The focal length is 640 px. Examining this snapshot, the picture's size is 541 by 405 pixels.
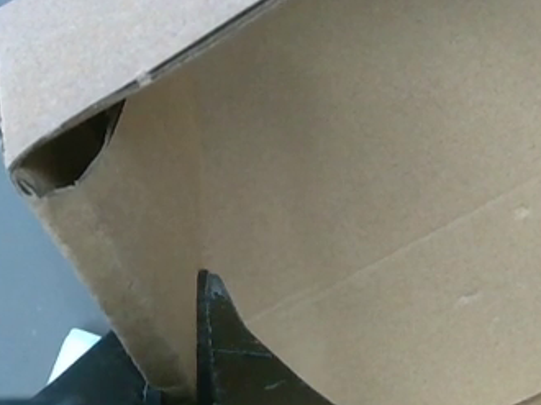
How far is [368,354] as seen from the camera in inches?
7.24

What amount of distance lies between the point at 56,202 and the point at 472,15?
11.9 centimetres

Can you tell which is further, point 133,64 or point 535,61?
point 535,61

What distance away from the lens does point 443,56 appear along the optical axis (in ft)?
0.512

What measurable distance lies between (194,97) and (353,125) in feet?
0.126

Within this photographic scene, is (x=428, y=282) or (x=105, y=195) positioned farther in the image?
(x=428, y=282)

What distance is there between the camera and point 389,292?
0.178 m

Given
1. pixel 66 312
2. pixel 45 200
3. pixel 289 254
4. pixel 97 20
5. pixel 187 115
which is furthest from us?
pixel 66 312

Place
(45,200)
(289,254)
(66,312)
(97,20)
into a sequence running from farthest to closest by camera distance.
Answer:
(66,312)
(289,254)
(97,20)
(45,200)

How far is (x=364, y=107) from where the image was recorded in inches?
6.14

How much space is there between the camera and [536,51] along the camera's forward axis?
161 mm

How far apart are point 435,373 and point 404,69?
0.089 meters

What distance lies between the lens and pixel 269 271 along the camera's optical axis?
16.6 cm

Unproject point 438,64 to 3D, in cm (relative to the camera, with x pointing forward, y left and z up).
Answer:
(15.6, -3.9, 3.2)

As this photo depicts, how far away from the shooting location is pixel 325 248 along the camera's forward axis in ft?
0.550

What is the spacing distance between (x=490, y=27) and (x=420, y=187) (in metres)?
0.041

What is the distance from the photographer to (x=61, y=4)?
9.9 centimetres

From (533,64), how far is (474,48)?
0.054ft

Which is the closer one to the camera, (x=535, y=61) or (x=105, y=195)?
(x=105, y=195)

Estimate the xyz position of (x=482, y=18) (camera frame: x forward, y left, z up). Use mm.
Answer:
(155, -48, 42)

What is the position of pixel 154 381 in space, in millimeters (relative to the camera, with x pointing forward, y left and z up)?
(85, 16, -24)

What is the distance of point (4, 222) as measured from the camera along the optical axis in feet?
0.950
